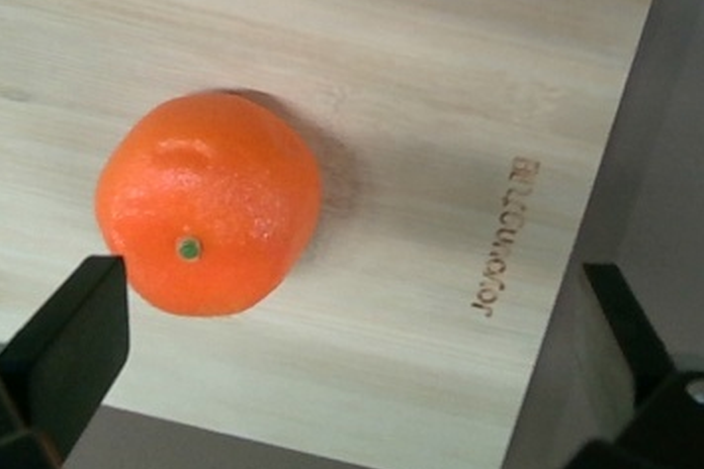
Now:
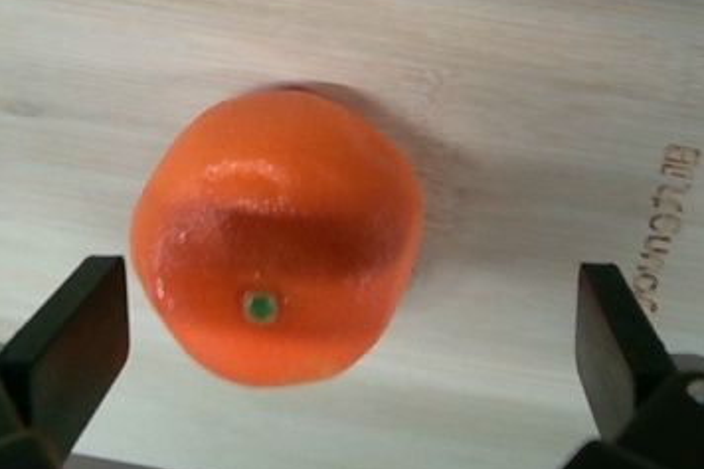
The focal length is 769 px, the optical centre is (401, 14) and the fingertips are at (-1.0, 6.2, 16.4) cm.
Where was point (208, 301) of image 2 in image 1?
[149, 243]
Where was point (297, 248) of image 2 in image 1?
[220, 207]
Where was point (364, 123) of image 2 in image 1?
[282, 124]
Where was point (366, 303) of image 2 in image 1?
[269, 254]
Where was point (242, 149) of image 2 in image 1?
[185, 132]
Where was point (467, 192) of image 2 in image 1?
[360, 185]
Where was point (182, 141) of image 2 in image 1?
[140, 126]
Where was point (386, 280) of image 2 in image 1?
[286, 239]
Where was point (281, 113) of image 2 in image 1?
[218, 110]
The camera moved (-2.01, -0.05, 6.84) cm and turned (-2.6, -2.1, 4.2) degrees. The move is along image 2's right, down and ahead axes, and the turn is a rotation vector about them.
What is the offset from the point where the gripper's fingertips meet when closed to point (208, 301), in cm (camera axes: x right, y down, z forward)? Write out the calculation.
Match in image 1: (149, 243)
Lens distortion: small
Without the rotation = (149, 243) rotated by (2.6, 2.1, -4.2) degrees = (199, 220)
Parallax in y = 220 - 301 = -81 px
Pixels from centre = 220 - 14 = 206 px
Depth = (focal length * move down - pixels from centre * move ahead) / parallax = (769 * (-0.05) - 206 * 6.84) / (-81) = (-38.45 - 1409.04) / (-81) = -1447.49 / (-81) = 17.9 cm
Right of the camera = (x - centre x) * depth / focal length = (208 - 401) * 17.9 / 769 = -4.5 cm
Down from the camera = (y - centre y) * depth / focal length = (301 - 14) * 17.9 / 769 = 6.7 cm
Offset = (right, down, depth) - fingertips = (-4.5, 6.7, 17.9) - (-1.0, 6.2, 16.4) = (-3.5, 0.5, 1.5) cm
Would closing now pinch that exact spot? maybe
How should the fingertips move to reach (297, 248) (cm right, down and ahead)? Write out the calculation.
Match in image 1: (220, 207)
Lens distortion: small
Without the rotation = (220, 207) rotated by (2.6, 2.1, -4.2) degrees = (264, 180)
Parallax in y = 180 - 248 = -68 px
Pixels from centre = 180 - 14 = 166 px
Depth = (focal length * move down - pixels from centre * move ahead) / parallax = (769 * (-0.05) - 166 * 6.84) / (-68) = (-38.45 - 1135.44) / (-68) = -1173.89 / (-68) = 17.3 cm
Right of the camera = (x - centre x) * depth / focal length = (297 - 401) * 17.3 / 769 = -2.3 cm
Down from the camera = (y - centre y) * depth / focal length = (248 - 14) * 17.3 / 769 = 5.3 cm
Offset = (right, down, depth) - fingertips = (-2.3, 5.3, 17.3) - (-1.0, 6.2, 16.4) = (-1.3, -0.9, 0.9) cm
Would closing now pinch that exact spot? maybe
